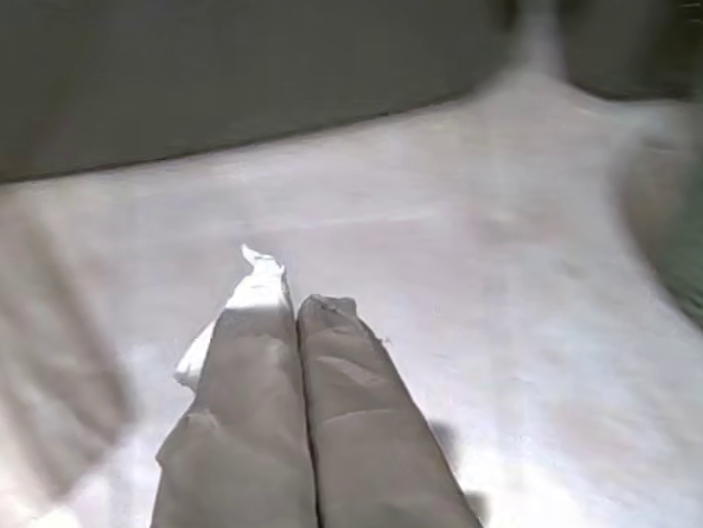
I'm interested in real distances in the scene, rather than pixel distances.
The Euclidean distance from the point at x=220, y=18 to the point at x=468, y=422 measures 379 mm.
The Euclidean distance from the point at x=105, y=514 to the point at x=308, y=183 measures 352 mm.
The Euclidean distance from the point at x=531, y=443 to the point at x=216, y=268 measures 314 mm.
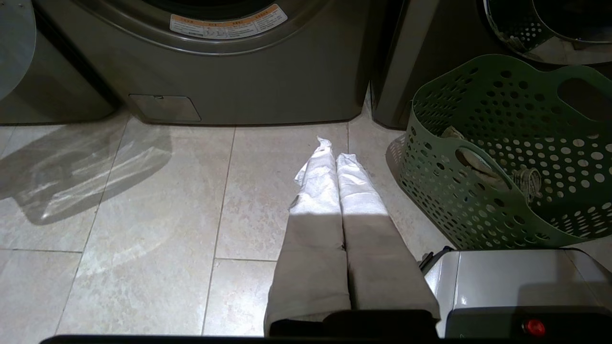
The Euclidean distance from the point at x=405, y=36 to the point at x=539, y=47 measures 244 mm.
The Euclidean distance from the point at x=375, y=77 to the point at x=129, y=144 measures 710 mm.
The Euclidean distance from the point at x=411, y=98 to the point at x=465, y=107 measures 128 mm.
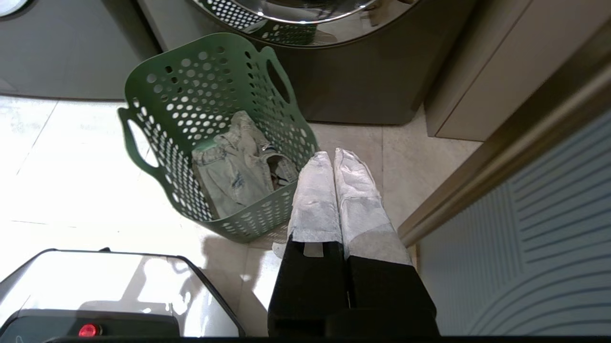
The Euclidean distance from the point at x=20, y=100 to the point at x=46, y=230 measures 457 mm.
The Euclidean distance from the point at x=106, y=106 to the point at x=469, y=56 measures 1008 mm.
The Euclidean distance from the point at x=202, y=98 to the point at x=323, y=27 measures 355 mm.
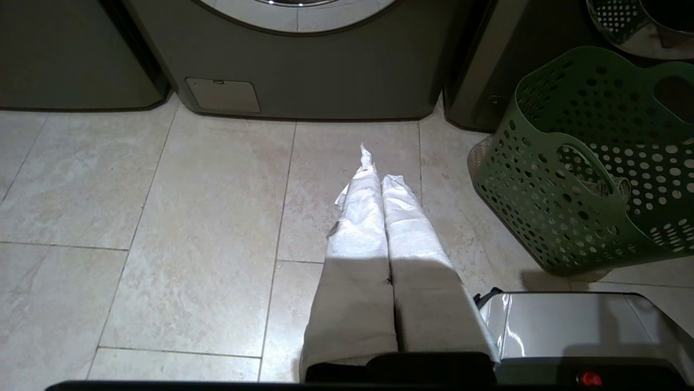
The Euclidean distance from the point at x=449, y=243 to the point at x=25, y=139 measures 1084 mm.
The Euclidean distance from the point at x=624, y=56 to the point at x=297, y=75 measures 651 mm.
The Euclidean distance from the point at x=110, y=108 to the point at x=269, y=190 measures 482 mm.
